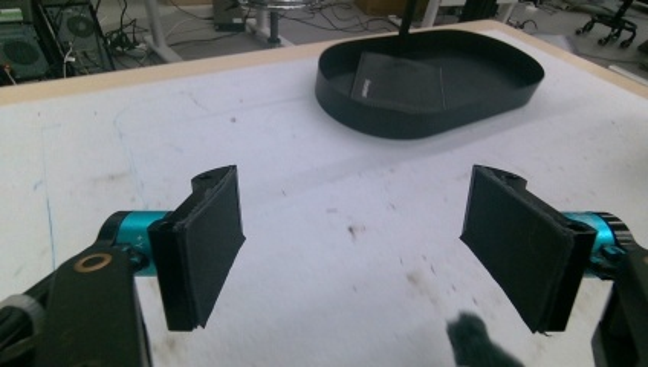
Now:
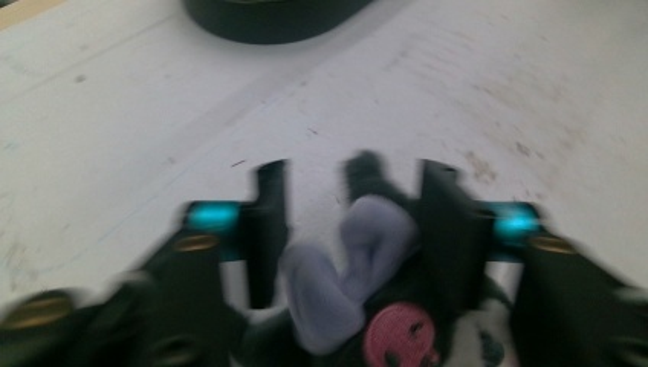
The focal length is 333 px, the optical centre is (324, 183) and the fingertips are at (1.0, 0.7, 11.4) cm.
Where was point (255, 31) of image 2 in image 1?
[364, 124]
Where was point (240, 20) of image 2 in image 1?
[357, 114]
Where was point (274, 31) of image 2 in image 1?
[378, 128]
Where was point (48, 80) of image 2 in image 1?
[213, 115]
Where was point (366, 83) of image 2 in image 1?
[439, 184]
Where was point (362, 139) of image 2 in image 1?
[428, 224]
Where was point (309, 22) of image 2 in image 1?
[408, 128]
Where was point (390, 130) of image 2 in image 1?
[451, 224]
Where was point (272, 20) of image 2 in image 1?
[381, 120]
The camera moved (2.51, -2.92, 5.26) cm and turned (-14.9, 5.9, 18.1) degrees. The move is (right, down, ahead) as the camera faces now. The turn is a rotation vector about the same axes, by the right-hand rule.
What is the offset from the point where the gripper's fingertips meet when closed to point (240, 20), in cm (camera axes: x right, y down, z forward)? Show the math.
Match in image 1: (357, 114)
Lens distortion: small
Corrected for the turn = (357, 114) rotated by (14.9, -5.9, -18.1) degrees = (285, 16)
Shift in x = 285 - 240 = 45 px
Pixels from centre = 285 - 324 = -39 px
Depth = (focal length * move right - pixels from centre * move ahead) / shift = (333 * 2.51 - (-39) * 5.26) / 45 = (835.83 - (-205.14)) / 45 = 1040.97 / 45 = 23.1 cm
Right of the camera = (x - centre x) * depth / focal length = (240 - 324) * 23.1 / 333 = -5.8 cm
Down from the camera = (y - centre y) * depth / focal length = (20 - 183) * 23.1 / 333 = -11.3 cm
Offset = (right, down, depth) - fingertips = (-5.8, -11.3, 23.1) - (1.0, 0.7, 11.4) = (-6.8, -12.0, 11.7) cm
Is that point where the fingertips would close? no
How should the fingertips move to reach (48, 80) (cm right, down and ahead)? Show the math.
Match in image 1: (213, 115)
Lens distortion: small
Corrected for the turn = (213, 115) rotated by (14.9, -5.9, -18.1) degrees = (130, 64)
Shift in x = 130 - 48 = 82 px
Pixels from centre = 130 - 324 = -194 px
Depth = (focal length * move right - pixels from centre * move ahead) / shift = (333 * 2.51 - (-194) * 5.26) / 82 = (835.83 - (-1020.44)) / 82 = 1856.27 / 82 = 22.6 cm
Right of the camera ~ -18.9 cm
Down from the camera ~ -7.1 cm
Offset = (right, down, depth) - fingertips = (-18.9, -7.1, 22.6) - (1.0, 0.7, 11.4) = (-19.9, -7.8, 11.2) cm
Is that point where the fingertips would close? no
